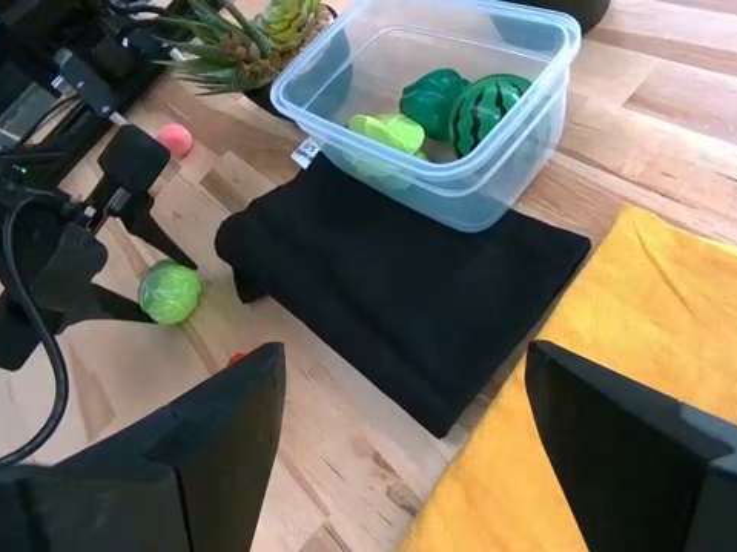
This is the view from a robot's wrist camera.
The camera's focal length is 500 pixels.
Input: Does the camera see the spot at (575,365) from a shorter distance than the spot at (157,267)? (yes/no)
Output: Yes
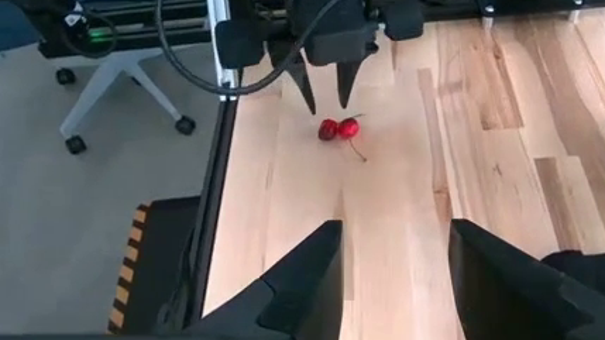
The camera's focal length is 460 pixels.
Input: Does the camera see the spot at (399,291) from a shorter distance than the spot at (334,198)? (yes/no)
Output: Yes
